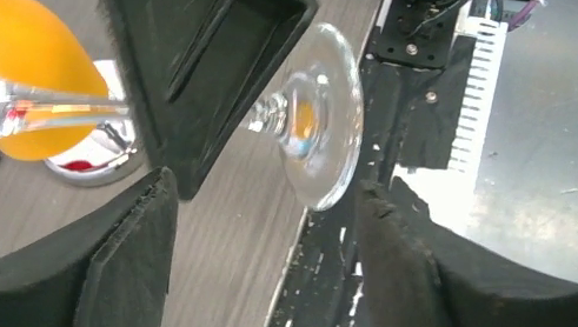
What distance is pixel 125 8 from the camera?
5.82 inches

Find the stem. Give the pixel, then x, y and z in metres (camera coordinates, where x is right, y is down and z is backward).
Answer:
(71,108), at (-0.072, -0.018, -0.164)

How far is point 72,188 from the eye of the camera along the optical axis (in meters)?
0.52

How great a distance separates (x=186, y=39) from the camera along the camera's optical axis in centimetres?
15.7

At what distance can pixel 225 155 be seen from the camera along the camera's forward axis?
50.8cm

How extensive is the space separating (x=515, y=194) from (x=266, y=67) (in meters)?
0.35

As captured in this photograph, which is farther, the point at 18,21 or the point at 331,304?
the point at 331,304

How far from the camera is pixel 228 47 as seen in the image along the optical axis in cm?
16.3

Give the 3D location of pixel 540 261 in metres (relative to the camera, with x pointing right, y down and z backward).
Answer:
(0.204, 0.079, -0.422)

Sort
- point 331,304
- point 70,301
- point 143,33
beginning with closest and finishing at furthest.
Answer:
point 70,301 < point 143,33 < point 331,304

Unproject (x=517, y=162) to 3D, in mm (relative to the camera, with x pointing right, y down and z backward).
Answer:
(202, -1, -456)

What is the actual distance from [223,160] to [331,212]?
0.395ft

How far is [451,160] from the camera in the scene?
0.47 meters

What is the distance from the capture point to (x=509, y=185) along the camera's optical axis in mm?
449

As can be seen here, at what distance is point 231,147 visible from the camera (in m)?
0.51

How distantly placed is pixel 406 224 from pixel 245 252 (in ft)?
1.22

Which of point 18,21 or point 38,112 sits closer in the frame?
point 38,112

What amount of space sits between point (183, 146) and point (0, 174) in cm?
46.7
